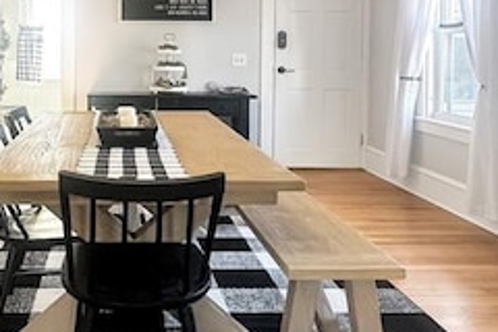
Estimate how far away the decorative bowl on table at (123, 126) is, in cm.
362.5
